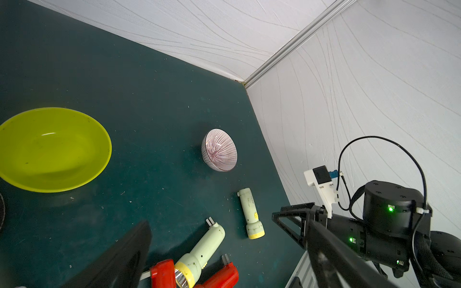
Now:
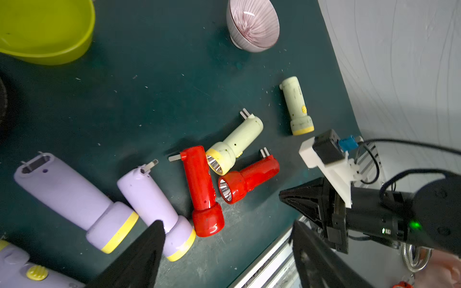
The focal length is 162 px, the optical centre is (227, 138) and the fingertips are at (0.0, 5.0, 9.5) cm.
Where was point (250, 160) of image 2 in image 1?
[213, 268]
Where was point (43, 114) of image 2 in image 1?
[25, 236]
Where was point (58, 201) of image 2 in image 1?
out of view
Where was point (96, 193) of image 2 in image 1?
out of view
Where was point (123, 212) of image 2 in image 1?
out of view
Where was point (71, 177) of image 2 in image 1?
out of view
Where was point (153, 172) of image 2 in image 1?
out of view
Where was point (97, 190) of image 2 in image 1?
out of view
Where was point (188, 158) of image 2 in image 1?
[158, 276]
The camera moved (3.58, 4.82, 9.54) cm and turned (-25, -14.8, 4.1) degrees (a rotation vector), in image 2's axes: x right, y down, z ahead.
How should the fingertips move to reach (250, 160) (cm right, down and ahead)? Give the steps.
Same point in image 1: (213, 268)
Lens distortion: small, but non-square pixels can throw off triangulation
Depth ~ 32.0 cm
Right of the camera ~ 4.5 cm
Down from the camera ~ 3.9 cm
From the fingertips = (right, down, depth) - fingertips = (4.5, 3.9, 32.0) - (0.0, 5.0, 9.5) = (4.5, -1.1, 22.5) cm
Would the fingertips close on that exact spot? no
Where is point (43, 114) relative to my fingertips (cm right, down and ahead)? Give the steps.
Same point in image 1: (25, 236)
Lens distortion: small
With the camera's turn undone = (25, 236) rotated by (25, 14.8, -4.1) degrees = (127, 153)
Disparity in x = 127 - 43 = 84 px
Pixels from centre = 127 - 227 = -100 px
Depth = (focal length * move right - pixels from centre * move ahead) / disparity = (162 * 3.58 - (-100) * 9.54) / 84 = (579.96 - (-954)) / 84 = 1533.96 / 84 = 18.3 cm
Right of the camera ~ -20.9 cm
Down from the camera ~ -2.6 cm
From the fingertips = (right, down, depth) - fingertips = (-20.9, -2.6, 18.3) - (0.0, 5.0, 9.5) = (-20.9, -7.6, 8.8) cm
Would the fingertips close on that exact spot? no
